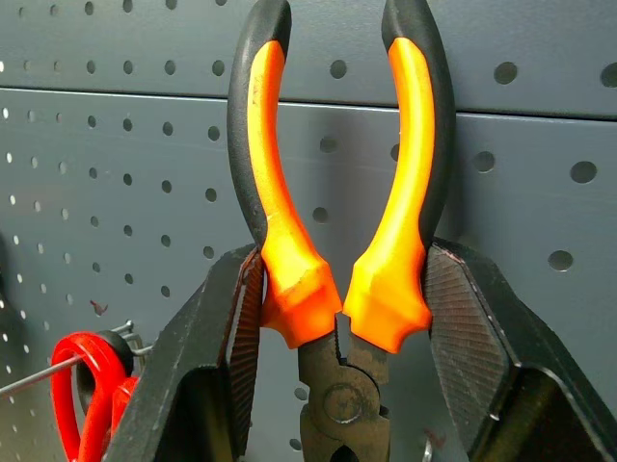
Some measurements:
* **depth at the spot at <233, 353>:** 65 mm
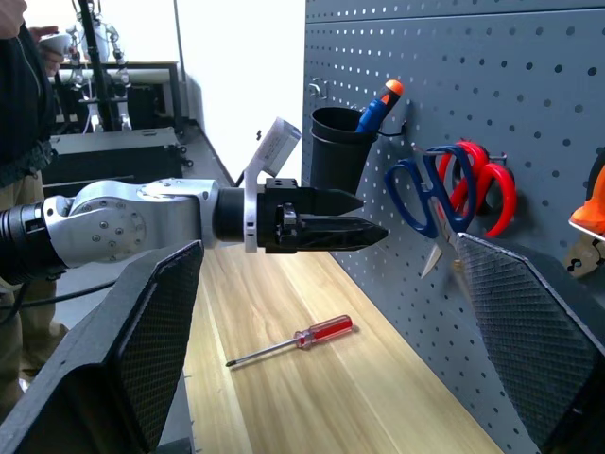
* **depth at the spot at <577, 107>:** 250 mm
